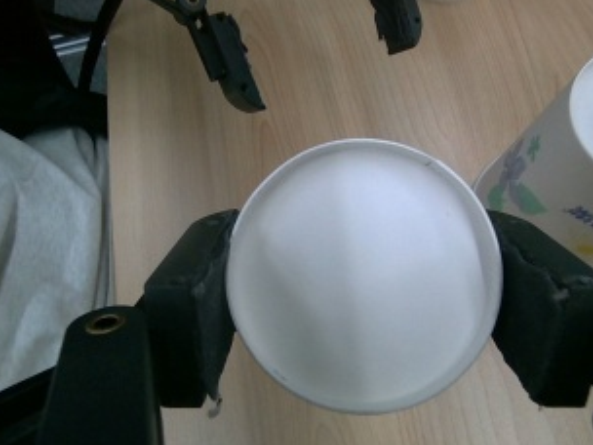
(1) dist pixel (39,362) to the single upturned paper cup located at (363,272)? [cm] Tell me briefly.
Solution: Best guess: 26.4 centimetres.
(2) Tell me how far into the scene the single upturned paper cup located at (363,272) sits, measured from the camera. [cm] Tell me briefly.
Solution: Around 7.3 centimetres.
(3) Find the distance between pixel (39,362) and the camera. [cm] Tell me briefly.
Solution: About 26.5 centimetres.
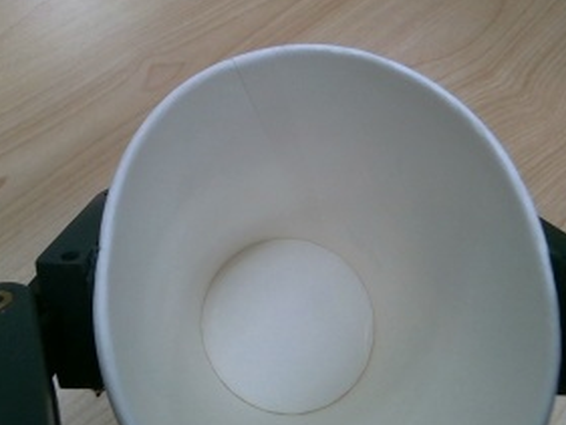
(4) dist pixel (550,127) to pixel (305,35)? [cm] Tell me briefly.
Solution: Best guess: 11.8 centimetres.
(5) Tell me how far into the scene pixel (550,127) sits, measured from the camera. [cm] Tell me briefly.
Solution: Around 20.4 centimetres.
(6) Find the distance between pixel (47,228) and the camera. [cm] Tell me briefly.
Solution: About 14.5 centimetres.
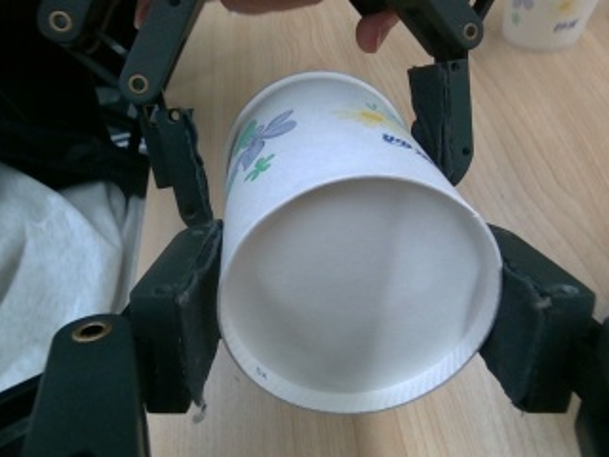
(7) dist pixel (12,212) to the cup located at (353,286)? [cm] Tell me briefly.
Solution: Best guess: 25.8 centimetres.
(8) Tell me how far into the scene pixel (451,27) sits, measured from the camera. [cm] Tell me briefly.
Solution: Around 12.7 centimetres.
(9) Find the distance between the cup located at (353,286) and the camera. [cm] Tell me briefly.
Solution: About 7.6 centimetres.
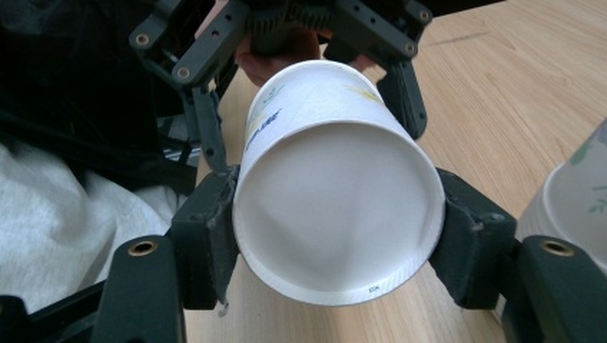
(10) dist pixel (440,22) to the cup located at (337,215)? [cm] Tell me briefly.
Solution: Best guess: 48.7 centimetres.
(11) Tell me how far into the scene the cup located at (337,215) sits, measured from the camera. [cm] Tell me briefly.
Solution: Around 7.5 centimetres.
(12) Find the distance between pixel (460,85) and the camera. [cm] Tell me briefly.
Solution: About 35.7 centimetres.
